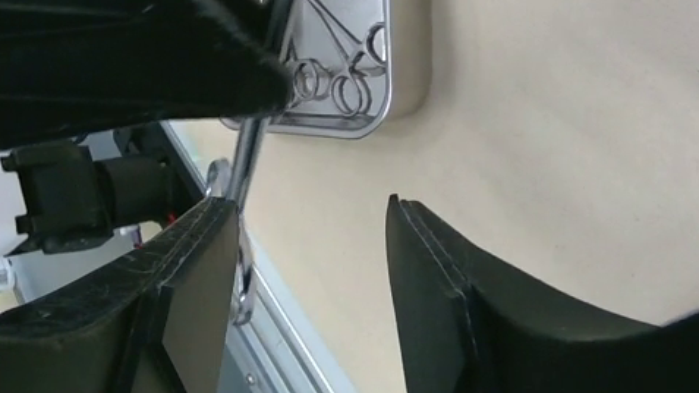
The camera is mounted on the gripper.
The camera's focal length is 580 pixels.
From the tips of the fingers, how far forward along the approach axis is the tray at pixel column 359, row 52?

179 mm

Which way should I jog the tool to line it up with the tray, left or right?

right

